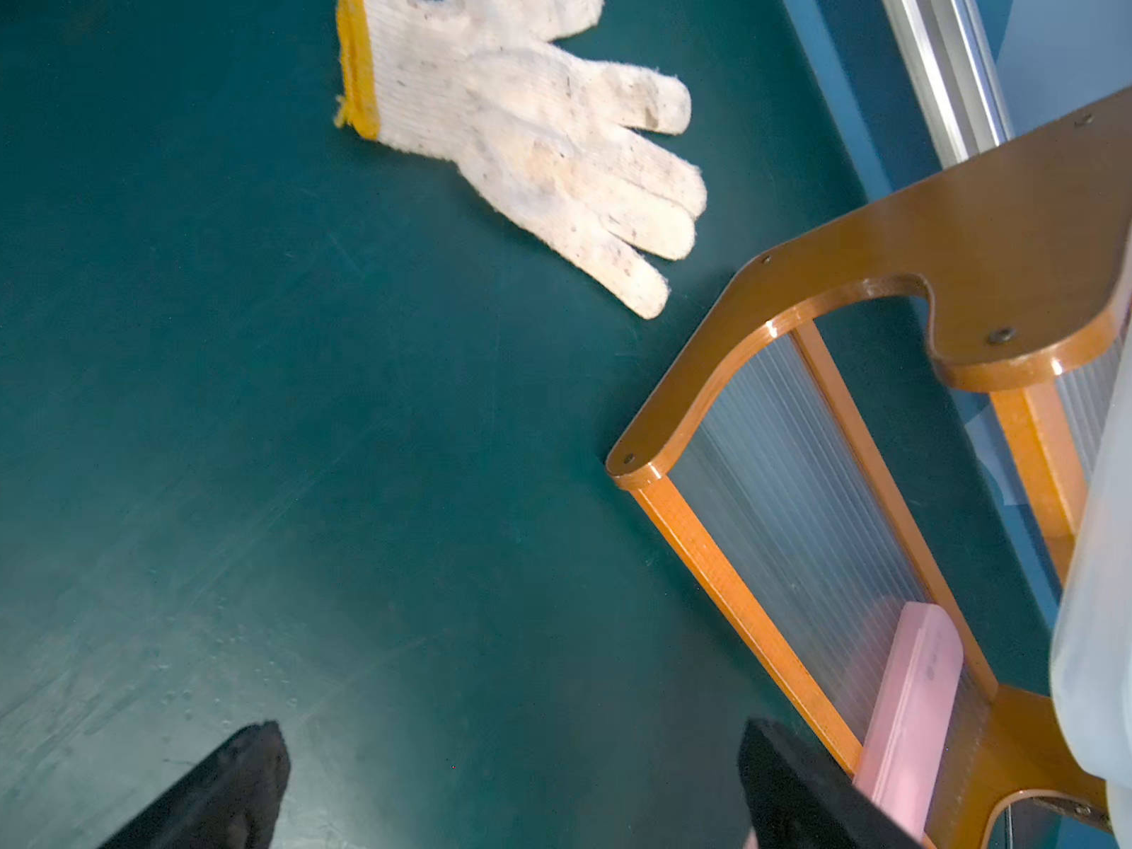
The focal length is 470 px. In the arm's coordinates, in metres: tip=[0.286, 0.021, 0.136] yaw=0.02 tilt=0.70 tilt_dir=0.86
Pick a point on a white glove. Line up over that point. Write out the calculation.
White glove: pixel (460, 83)
Where the gripper would land: (375, 599)
Offset right in the picture ≈ 0.034 m
Offset up in the picture ≈ 0.214 m
Picture right, in the arm's axes = (cos(yaw), sin(yaw)) = (cos(0.02), sin(0.02)) = (1.000, 0.020)
Picture up, in the arm's axes = (-sin(yaw), cos(yaw)) = (-0.020, 1.000)
Move = offset right × picture right + offset up × picture up = 0.034 × (1.000, 0.020) + 0.214 × (-0.020, 1.000) = (0.030, 0.215) m
Goal = tip + move = (0.286, 0.021) + (0.030, 0.215) = (0.316, 0.236) m
Distance to move = √(0.030² + 0.215²) = 0.217 m
Lined up to begin with (within 0.02 m)? 0.217 ≥ 0.02, so no
